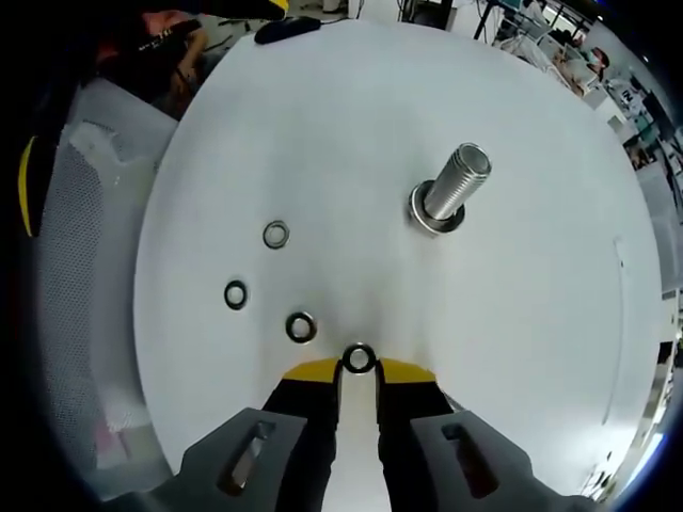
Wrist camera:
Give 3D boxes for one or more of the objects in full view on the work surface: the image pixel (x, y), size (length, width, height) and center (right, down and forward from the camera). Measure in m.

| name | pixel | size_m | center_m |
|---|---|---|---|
| silver metal bolt | [437, 206] | [0.033, 0.025, 0.065] | [0.054, -0.031, 0.108] |

